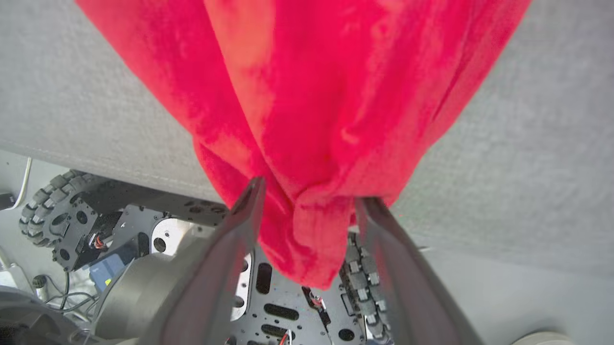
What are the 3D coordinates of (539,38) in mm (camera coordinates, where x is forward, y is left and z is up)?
(82, -88, 49)

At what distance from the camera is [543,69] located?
86 mm

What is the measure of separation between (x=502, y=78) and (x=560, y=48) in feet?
0.072

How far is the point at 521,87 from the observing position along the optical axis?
9.0 centimetres

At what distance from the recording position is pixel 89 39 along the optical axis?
110mm

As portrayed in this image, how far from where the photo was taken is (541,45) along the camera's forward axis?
0.272 feet

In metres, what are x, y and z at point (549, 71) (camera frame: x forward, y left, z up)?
(0.086, -0.095, 0.039)

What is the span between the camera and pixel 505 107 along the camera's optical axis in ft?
0.307

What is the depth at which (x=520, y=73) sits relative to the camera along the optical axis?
88 millimetres

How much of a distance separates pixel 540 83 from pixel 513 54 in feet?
0.056

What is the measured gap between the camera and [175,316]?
0.174 feet

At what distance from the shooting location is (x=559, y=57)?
0.273 feet

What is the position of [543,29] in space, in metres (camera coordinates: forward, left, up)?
(0.081, -0.088, 0.052)

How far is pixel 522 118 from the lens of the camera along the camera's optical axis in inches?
3.68
